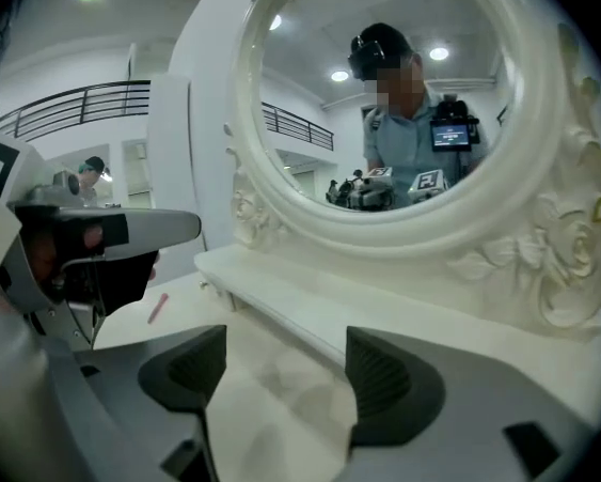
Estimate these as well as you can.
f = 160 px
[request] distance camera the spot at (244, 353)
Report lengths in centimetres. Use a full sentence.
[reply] The depth of the spot at (244, 353) is 18.7 cm.
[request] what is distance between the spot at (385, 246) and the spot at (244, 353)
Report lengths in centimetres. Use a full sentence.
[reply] The segment joining the spot at (385, 246) and the spot at (244, 353) has a length of 23.0 cm.
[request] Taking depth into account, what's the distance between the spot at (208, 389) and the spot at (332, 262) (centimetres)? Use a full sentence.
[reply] The straight-line distance between the spot at (208, 389) and the spot at (332, 262) is 21.2 cm.
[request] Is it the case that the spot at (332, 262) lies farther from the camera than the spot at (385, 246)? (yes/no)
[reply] Yes.
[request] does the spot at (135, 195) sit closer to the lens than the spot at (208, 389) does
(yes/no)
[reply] No.
